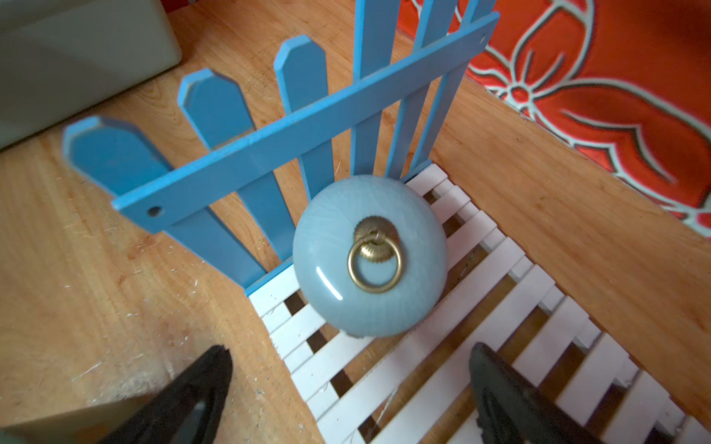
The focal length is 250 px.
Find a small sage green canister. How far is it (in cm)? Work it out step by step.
Location: (369, 239)
Endpoints: (368, 175), (371, 335)
Size in pixels = sqrt((371 - 368)^2 + (335 - 175)^2) = 160 px
Actual size ≈ 7.8 cm
Depth = focal length * actual size / size in pixels = 250 * 7.8 / 160 = 12.2 cm
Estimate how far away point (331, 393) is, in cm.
17.7
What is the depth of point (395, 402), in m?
0.181
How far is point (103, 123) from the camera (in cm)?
7.6
